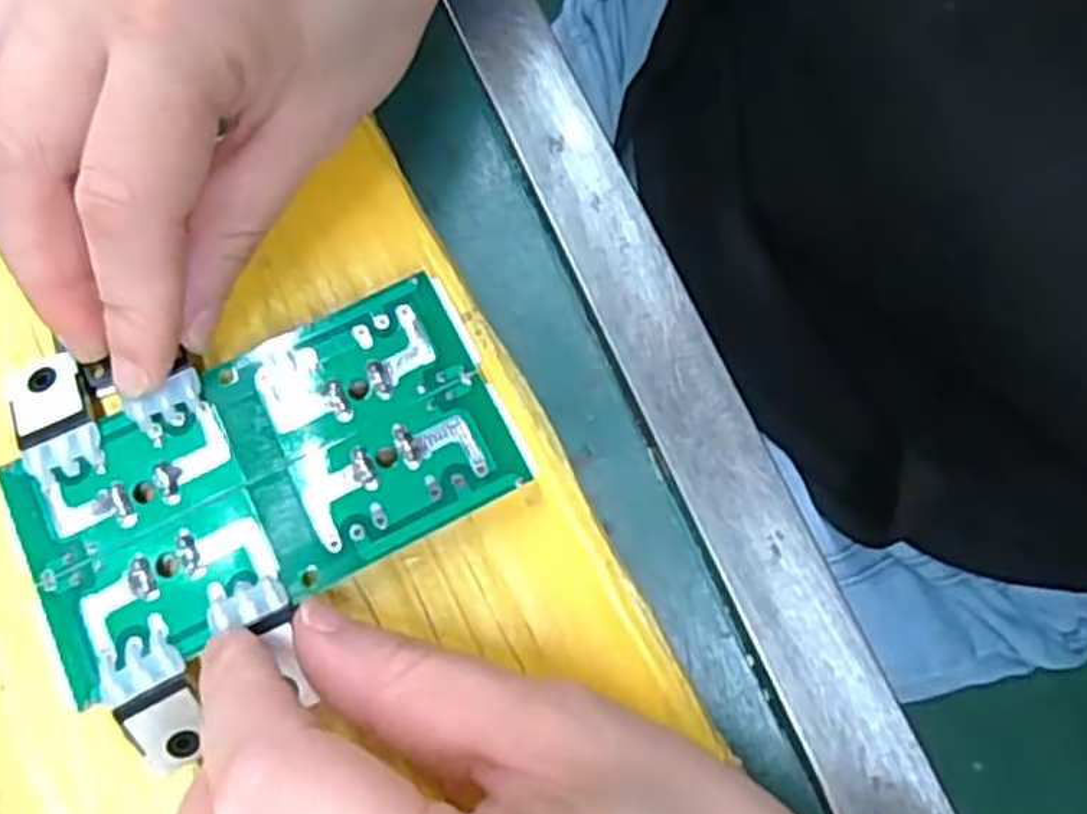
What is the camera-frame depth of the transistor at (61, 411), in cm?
20.0
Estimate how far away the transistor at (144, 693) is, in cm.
18.6
